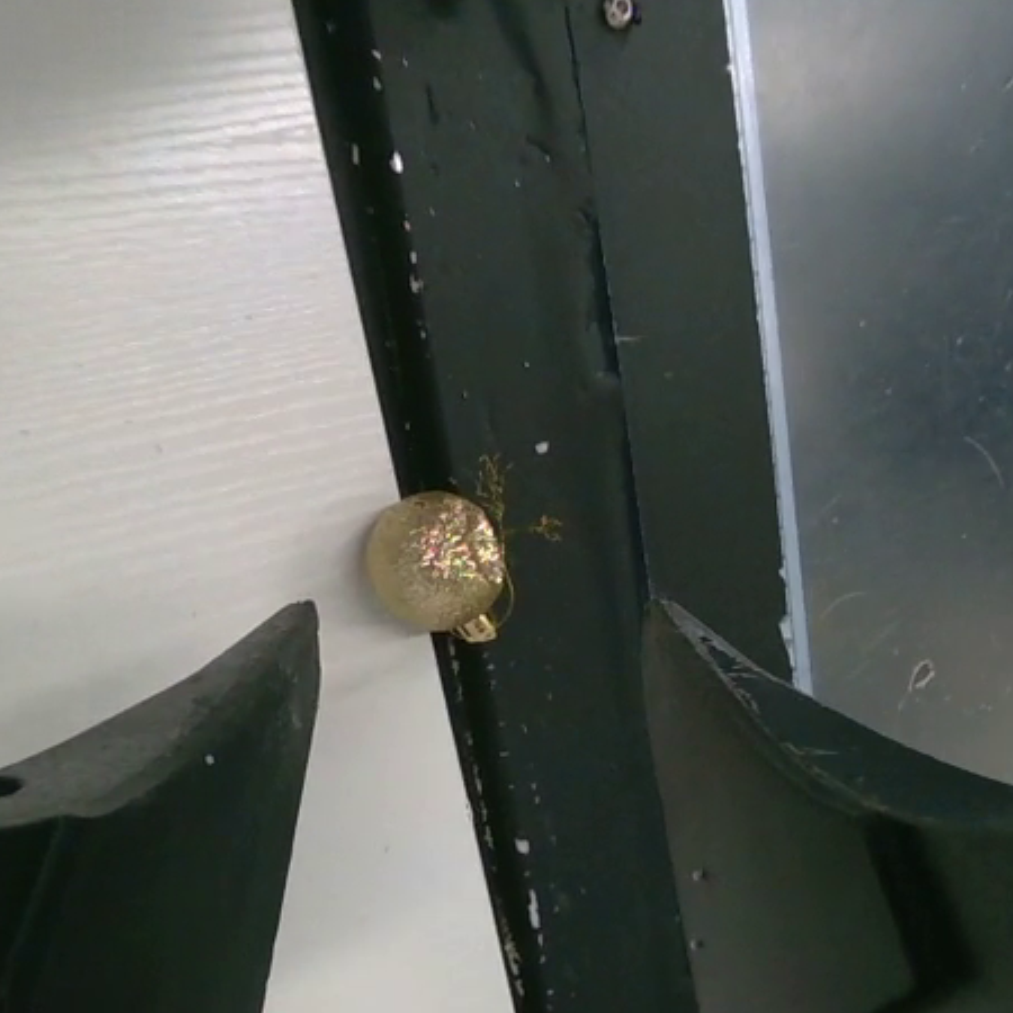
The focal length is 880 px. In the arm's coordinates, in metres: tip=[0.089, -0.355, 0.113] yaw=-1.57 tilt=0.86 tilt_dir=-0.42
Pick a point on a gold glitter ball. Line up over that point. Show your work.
Gold glitter ball: at (435, 554)
Where the gripper would land: (322, 541)
Offset right in the picture ≈ 0.025 m
Offset up in the picture ≈ -0.002 m
Picture right, in the arm's axes = (cos(yaw), sin(yaw)) = (cos(-1.57), sin(-1.57)) = (0.001, -1.000)
Picture up, in the arm's axes = (-sin(yaw), cos(yaw)) = (1.000, 0.001)
Move = offset right × picture right + offset up × picture up = 0.025 × (0.001, -1.000) + (-0.002) × (1.000, 0.001) = (-0.002, -0.025) m
Target = tip + move = (0.089, -0.355) + (-0.002, -0.025) = (0.087, -0.380) m
Distance to move = √((-0.002)² + (-0.025)²) = 0.025 m
Already lined up (within 0.02 m)? 0.025 ≥ 0.02, so no
